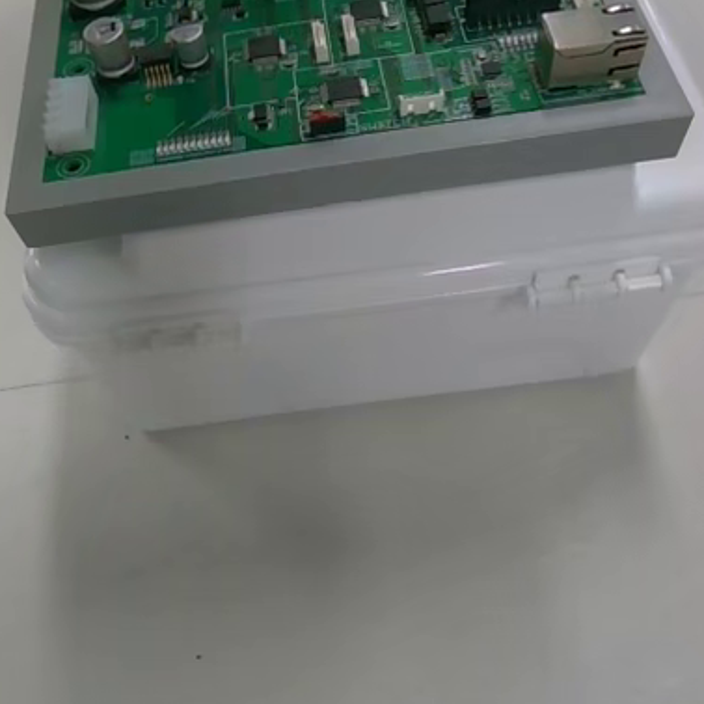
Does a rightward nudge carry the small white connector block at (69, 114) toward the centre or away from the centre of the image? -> toward the centre
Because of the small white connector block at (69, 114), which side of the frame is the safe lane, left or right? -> right
